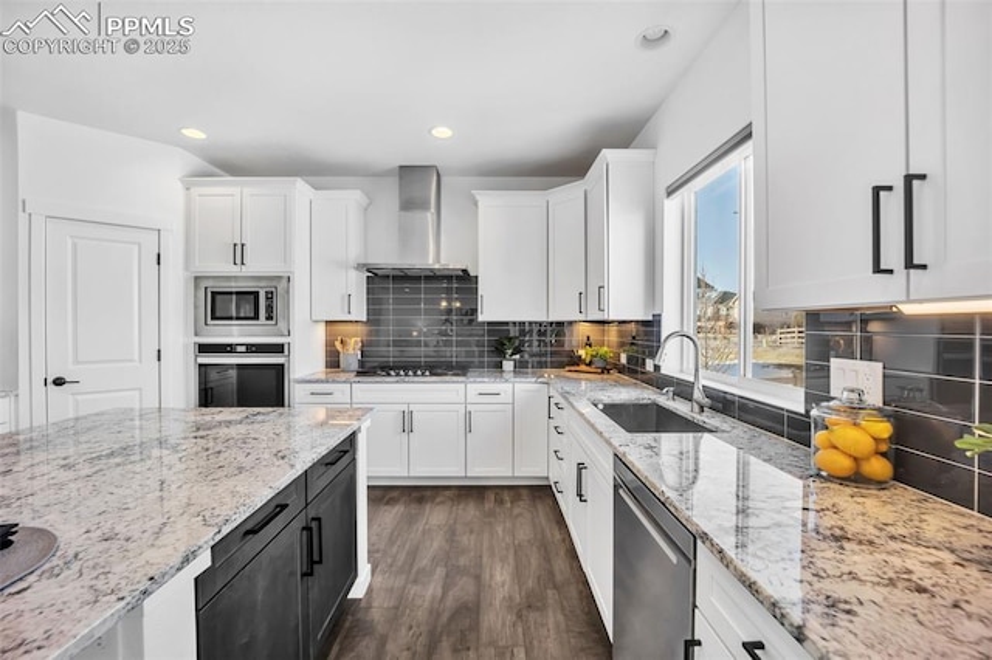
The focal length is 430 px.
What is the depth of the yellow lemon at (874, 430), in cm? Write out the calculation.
Edge pixels: (859, 426), (893, 427)
True size: about 8.4 cm
Size in the image = sqrt((893 - 859)^2 + (427 - 426)^2) = 34 px
Depth = focal length * true size / size in the image = 430 * 8.4 / 34 = 106.2 cm
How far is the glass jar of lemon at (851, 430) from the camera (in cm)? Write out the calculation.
Edge pixels: (851, 387), (851, 482)
True size: about 24.2 cm
Size in the image = 482 - 387 = 95 px
Depth = focal length * true size / size in the image = 430 * 24.2 / 95 = 109.5 cm
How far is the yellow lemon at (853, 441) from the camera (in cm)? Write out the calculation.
Edge pixels: (833, 427), (873, 455)
True size: about 12.2 cm
Size in the image = sqrt((873 - 833)^2 + (455 - 427)^2) = 49 px
Depth = focal length * true size / size in the image = 430 * 12.2 / 49 = 107.1 cm
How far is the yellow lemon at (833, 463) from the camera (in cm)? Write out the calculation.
Edge pixels: (815, 452), (854, 474)
True size: about 11.5 cm
Size in the image = sqrt((854 - 815)^2 + (474 - 452)^2) = 45 px
Depth = focal length * true size / size in the image = 430 * 11.5 / 45 = 109.9 cm
